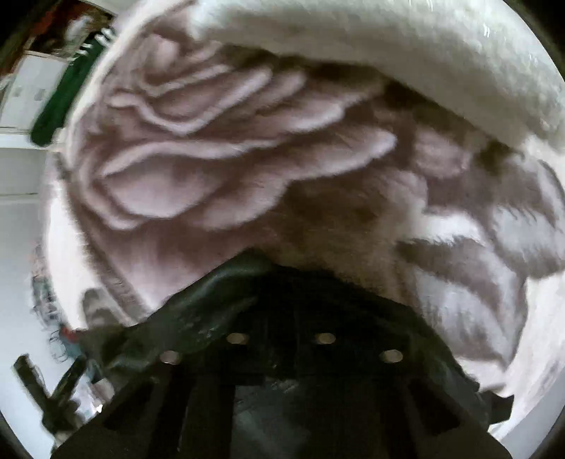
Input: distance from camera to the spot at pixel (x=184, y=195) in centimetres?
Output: Approximately 14.6 centimetres.
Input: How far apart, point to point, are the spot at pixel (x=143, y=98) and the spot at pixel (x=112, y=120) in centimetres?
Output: Approximately 4.7 centimetres.
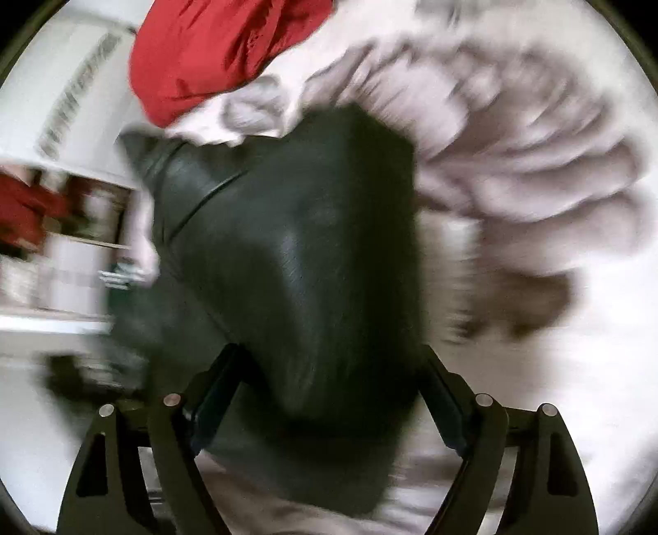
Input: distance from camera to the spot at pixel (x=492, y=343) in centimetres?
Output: Approximately 16.9 centimetres.
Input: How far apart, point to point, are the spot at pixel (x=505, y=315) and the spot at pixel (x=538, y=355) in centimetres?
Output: Approximately 5.0 centimetres.
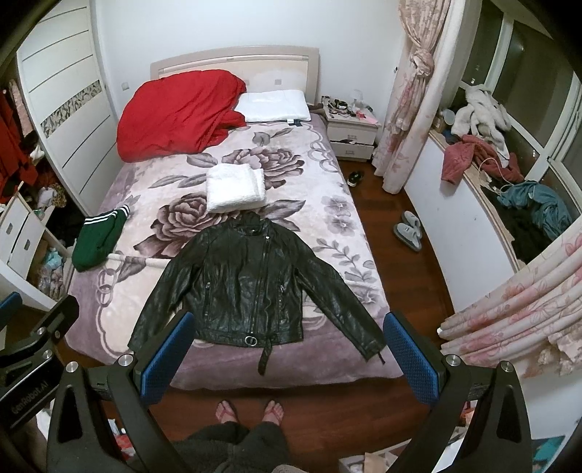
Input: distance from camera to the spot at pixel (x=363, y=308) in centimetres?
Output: Approximately 71.9 centimetres.
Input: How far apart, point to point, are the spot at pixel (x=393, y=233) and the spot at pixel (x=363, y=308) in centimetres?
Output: Approximately 95.3 centimetres.
